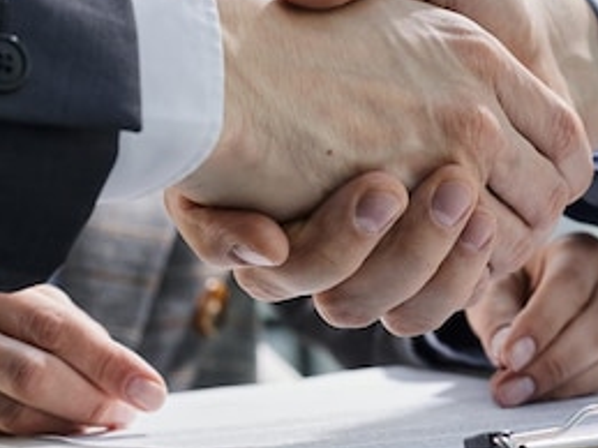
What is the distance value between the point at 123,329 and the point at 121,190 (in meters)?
0.77

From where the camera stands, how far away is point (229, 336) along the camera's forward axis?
5.19ft

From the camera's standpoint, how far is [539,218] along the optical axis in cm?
99

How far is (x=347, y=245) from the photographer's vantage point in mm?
895

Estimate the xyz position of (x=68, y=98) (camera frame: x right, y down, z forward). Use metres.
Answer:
(-0.09, -0.05, 0.69)

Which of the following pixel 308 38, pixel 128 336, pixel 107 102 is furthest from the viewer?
pixel 128 336

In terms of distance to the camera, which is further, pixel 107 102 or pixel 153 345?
pixel 153 345

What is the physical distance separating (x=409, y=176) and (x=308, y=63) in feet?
0.32

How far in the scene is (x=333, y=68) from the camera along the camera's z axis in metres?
0.90

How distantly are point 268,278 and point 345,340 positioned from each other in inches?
17.4

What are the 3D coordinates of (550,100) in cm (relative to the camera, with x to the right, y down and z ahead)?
(14, -7, 97)

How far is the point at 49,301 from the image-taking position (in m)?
0.92

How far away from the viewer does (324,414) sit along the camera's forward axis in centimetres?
86

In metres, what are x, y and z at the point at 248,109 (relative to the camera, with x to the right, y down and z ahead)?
(-0.02, -0.05, 0.84)

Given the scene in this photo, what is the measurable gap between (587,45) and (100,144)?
457mm

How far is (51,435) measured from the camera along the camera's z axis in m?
0.86

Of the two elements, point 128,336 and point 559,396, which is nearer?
point 559,396

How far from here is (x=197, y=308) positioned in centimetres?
156

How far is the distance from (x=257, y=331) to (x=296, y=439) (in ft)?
2.77

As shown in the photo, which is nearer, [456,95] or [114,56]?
[114,56]

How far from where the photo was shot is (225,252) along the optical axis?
2.94 ft

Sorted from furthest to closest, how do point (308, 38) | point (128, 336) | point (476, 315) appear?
point (128, 336) → point (476, 315) → point (308, 38)

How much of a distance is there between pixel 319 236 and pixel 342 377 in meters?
0.16
